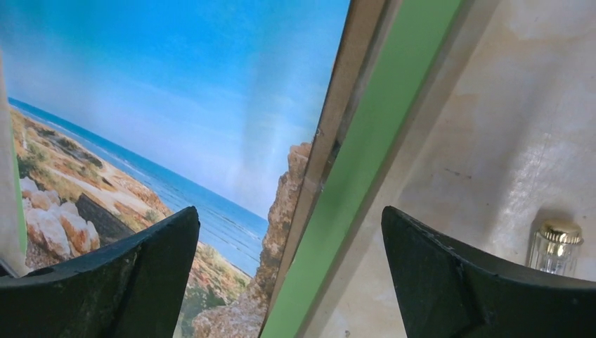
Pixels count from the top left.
- how far the surface at (561, 193) from the surface at (417, 49)
- 3.4 inches
- Find the gold cap. Give the pixel, then the depth in inches. If it isn't there, say 'not visible'.
- (560, 231), 5.0 inches
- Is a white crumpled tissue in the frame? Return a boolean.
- false
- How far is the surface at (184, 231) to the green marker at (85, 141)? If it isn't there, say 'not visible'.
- not visible
